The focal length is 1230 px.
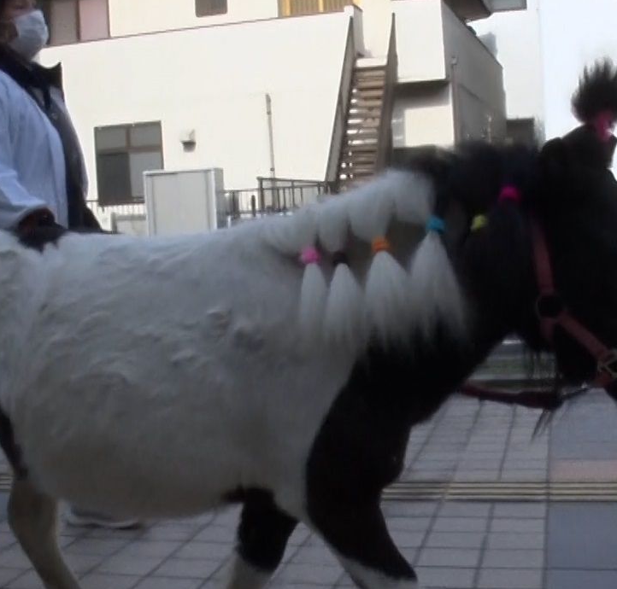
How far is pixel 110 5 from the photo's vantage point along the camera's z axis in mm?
25312

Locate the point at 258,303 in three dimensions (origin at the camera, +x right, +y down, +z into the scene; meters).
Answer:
(-0.12, 0.02, 2.97)

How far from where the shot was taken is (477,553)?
4.92 metres

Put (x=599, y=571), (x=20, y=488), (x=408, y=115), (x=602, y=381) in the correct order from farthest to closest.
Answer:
(x=408, y=115)
(x=599, y=571)
(x=20, y=488)
(x=602, y=381)

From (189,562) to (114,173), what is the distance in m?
19.5

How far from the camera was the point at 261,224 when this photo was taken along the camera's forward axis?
3.10 meters

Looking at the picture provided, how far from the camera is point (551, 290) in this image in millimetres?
2828

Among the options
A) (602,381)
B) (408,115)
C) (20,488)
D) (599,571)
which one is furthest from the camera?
(408,115)

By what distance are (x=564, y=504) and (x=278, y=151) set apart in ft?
57.8

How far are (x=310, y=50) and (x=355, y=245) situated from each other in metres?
20.1

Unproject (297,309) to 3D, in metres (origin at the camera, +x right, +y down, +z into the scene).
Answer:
(-0.03, 0.04, 2.93)

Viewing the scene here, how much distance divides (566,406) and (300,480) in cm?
96

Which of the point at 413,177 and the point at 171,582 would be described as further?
the point at 171,582

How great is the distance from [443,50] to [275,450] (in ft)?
68.4

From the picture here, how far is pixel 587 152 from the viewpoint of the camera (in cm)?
281

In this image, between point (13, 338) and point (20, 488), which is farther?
point (20, 488)

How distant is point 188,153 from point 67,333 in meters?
20.5

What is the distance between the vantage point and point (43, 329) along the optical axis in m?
3.17

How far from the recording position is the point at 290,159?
894 inches

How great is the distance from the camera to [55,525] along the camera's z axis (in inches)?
152

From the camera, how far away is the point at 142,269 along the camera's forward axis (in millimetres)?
3146

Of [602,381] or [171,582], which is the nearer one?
[602,381]

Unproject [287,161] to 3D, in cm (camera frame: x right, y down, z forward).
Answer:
(-39, -246, 2270)
